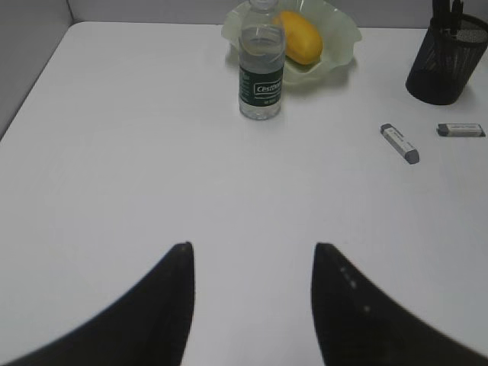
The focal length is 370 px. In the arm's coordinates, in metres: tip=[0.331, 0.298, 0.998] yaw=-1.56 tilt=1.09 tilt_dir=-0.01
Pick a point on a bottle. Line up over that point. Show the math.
Bottle: pixel (261, 40)
Where the gripper would land: below the picture
Gap right in the picture ≈ 0.020 m
Gap up in the picture ≈ 0.350 m
Picture right, in the arm's axes = (cos(yaw), sin(yaw)) = (cos(-1.56), sin(-1.56)) = (0.011, -1.000)
Picture up, in the arm's axes = (-sin(yaw), cos(yaw)) = (1.000, 0.011)
Move = gap right × picture right + gap up × picture up = 0.020 × (0.011, -1.000) + 0.350 × (1.000, 0.011) = (0.350, -0.016) m
Target = tip + move = (0.331, 0.298) + (0.350, -0.016) = (0.681, 0.282) m
Distance to move = √(0.350² + (-0.016)²) = 0.350 m
Already lined up (within 0.02 m)? 0.350 ≥ 0.02, so no
